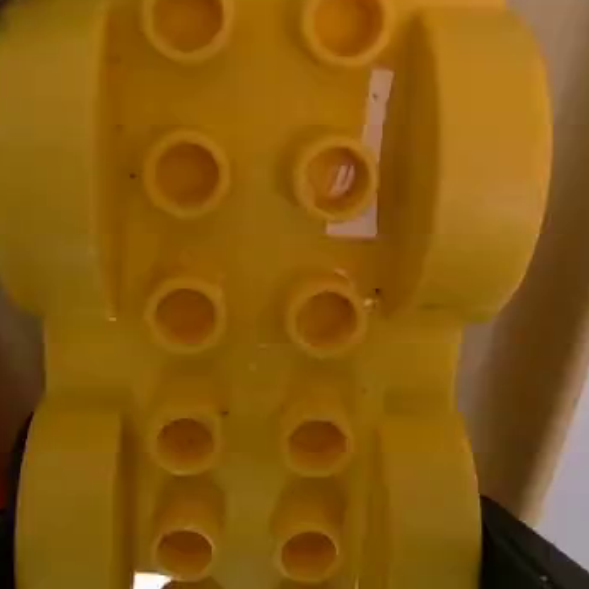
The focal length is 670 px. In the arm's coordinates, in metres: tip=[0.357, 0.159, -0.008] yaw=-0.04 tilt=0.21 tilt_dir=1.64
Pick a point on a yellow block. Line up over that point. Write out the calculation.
Yellow block: pixel (250, 432)
Where the gripper would land: (243, 536)
Gap right in the image ≈ 0.001 m
Gap up in the image ≈ 0.019 m
Image right, in the arm's axes = (cos(yaw), sin(yaw)) = (cos(-0.04), sin(-0.04)) = (0.999, -0.040)
Image up, in the arm's axes = (-sin(yaw), cos(yaw)) = (0.040, 0.999)
Move = gap right * image right + gap up * image up = 0.001 * (0.999, -0.040) + 0.019 * (0.040, 0.999) = (0.002, 0.019) m
Target = tip + move = (0.357, 0.159) + (0.002, 0.019) = (0.359, 0.178) m
Distance to move = sqrt(0.002^2 + 0.019^2) = 0.019 m
Lined up before moving (within 0.02 m)? 0.019 < 0.02, so yes
